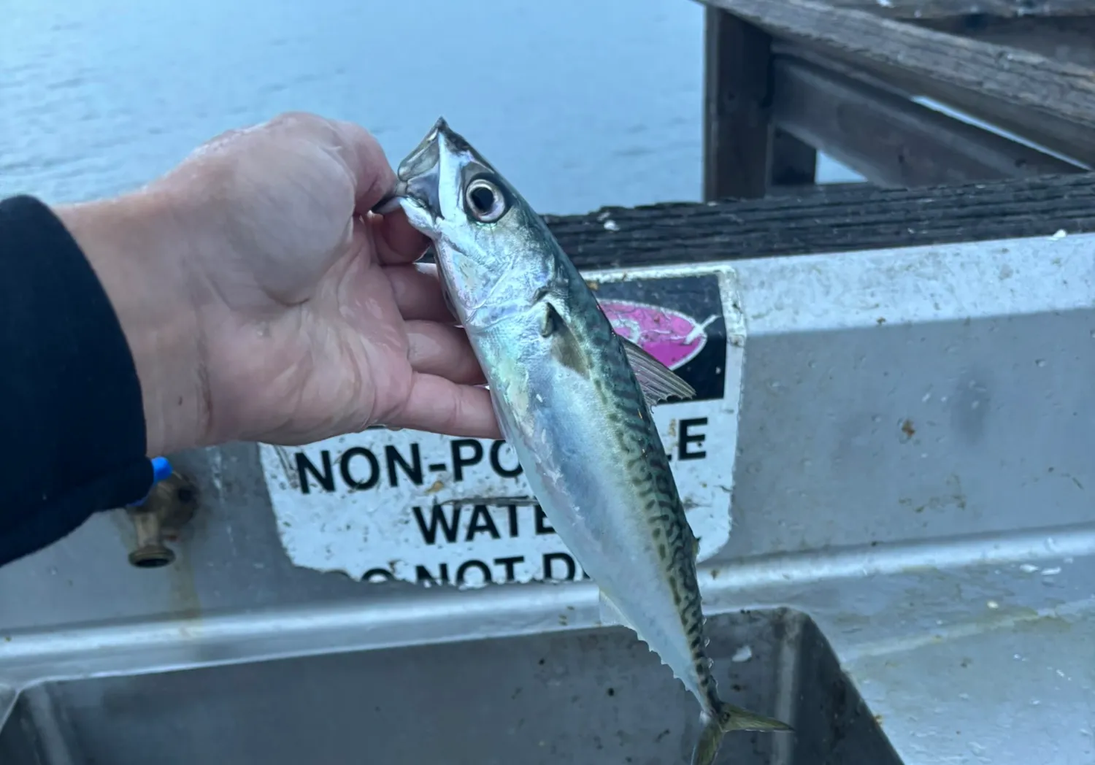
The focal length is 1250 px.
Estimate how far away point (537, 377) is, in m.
0.525
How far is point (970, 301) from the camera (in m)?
0.622
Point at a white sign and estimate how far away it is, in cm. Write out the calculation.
Position in the image: (507, 541)
Edge pixels: (290, 557), (740, 360)
Span in the image = sqrt((740 - 290)^2 + (557 - 360)^2) = 491 px
Actual span: about 25.0 cm
Depth = focal length * actual span / span in the image = 1250 * 25.0 / 491 = 63.6 cm
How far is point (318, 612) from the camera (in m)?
0.664
